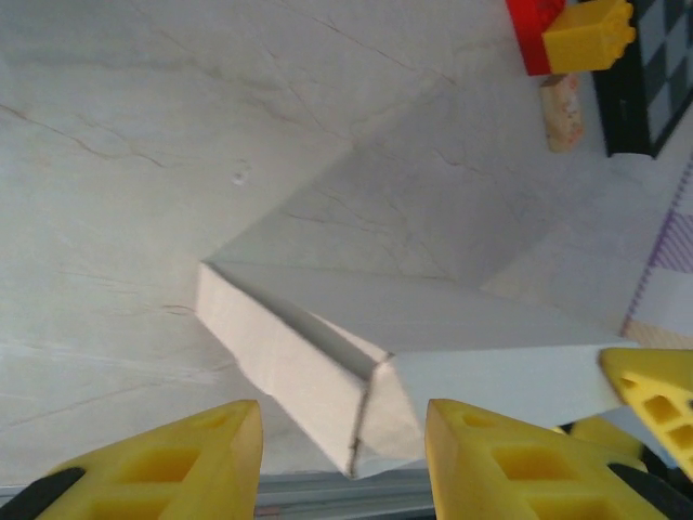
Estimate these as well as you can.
Question: Would the small wooden block near column 561, row 113 appear on the right or left if this photo were shown unmirrored?
Answer: right

Question: Cropping away the half of the image with the small wooden block near column 561, row 113, which half would be kept, right or left?
Answer: left

